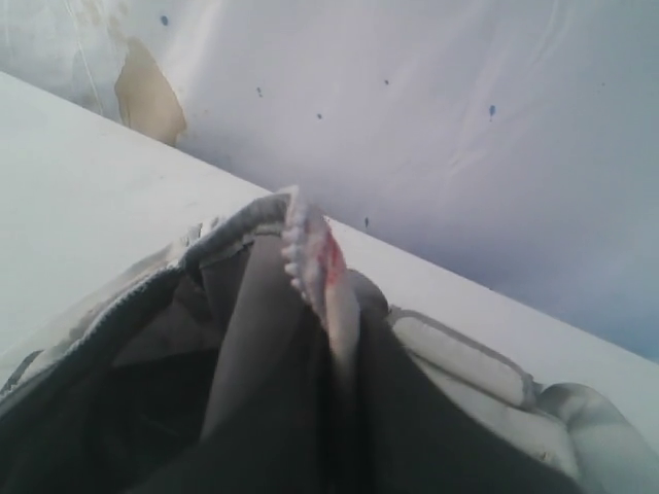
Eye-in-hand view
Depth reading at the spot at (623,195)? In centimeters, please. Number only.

43.9

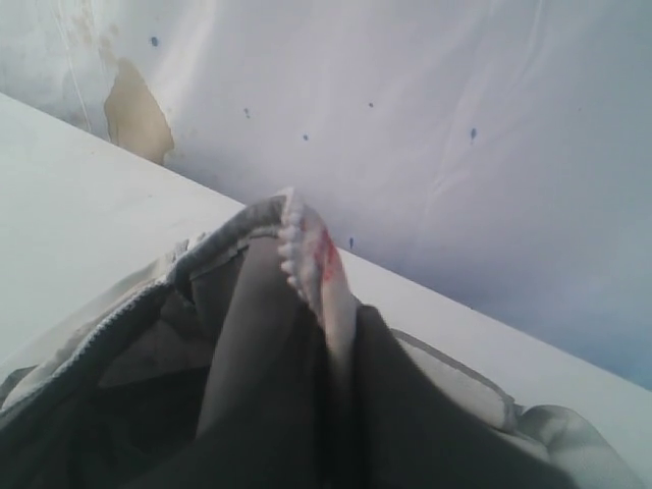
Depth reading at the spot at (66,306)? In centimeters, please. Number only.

45.2

